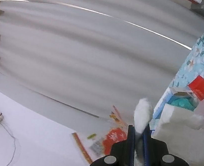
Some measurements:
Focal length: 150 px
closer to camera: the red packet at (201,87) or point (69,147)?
the red packet at (201,87)
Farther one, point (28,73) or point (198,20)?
point (28,73)
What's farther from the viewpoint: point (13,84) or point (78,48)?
point (13,84)
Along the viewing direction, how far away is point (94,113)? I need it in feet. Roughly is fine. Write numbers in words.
six feet
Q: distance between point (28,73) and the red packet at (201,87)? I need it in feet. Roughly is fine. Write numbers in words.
six feet
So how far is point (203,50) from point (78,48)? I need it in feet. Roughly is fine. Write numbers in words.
four feet
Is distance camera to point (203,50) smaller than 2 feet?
yes
